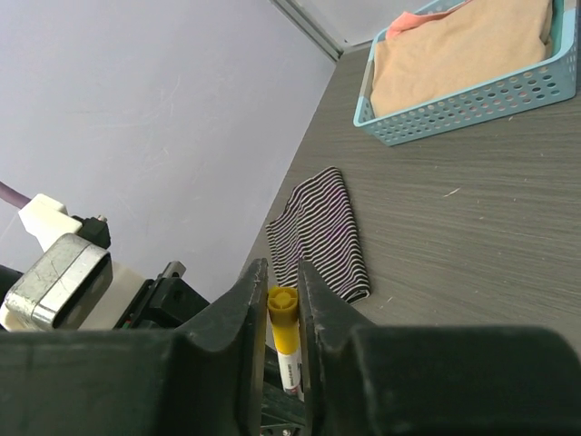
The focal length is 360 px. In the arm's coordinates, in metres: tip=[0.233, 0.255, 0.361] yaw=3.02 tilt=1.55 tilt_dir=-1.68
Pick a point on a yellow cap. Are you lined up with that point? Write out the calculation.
Yellow cap: at (283, 299)
Where the gripper would land if lowered vertically: (539, 396)
Error right in the image ≈ 0.012 m (measured parallel to the ground, though from here the point appears left of the landing spot)
Error up in the image ≈ -0.024 m (measured parallel to the ground, though from here the point appears above the landing spot)
Image right, in the arm's axes = (cos(yaw), sin(yaw)) = (cos(3.02), sin(3.02)) = (-0.993, 0.121)
Image up, in the arm's axes = (-sin(yaw), cos(yaw)) = (-0.121, -0.993)
Move = error right × image right + error up × image up = 0.012 × (-0.993, 0.121) + (-0.024) × (-0.121, -0.993) = (-0.009, 0.025) m
New position = tip + move = (0.233, 0.255) + (-0.009, 0.025) = (0.224, 0.280) m
Length of the move = √((-0.009)² + 0.025²) = 0.027 m
Lined up (within 0.02 m)? 0.027 ≥ 0.02, so no
